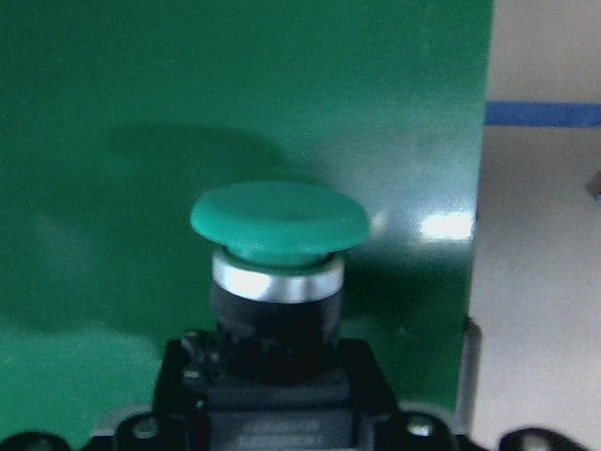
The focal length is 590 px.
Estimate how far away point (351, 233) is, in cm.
14.0
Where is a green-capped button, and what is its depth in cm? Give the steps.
Pixel: (280, 226)
Edges: (192, 224), (368, 224)
Apparent size = 368 - 192 = 176 px
Actual size ~ 4.3 cm
Depth = focal length * actual size / apparent size = 590 * 4.3 / 176 = 14.4 cm
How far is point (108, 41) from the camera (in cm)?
15.3
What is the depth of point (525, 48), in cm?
23.3
